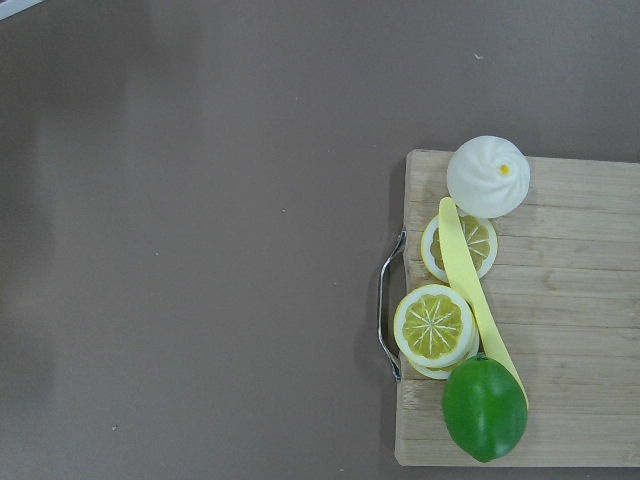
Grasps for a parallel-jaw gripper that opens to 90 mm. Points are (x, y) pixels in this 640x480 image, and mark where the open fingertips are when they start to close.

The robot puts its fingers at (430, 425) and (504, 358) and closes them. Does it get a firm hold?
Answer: Yes

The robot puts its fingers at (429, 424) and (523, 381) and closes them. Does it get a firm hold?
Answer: Yes

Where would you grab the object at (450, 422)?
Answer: [[440, 450], [509, 353]]

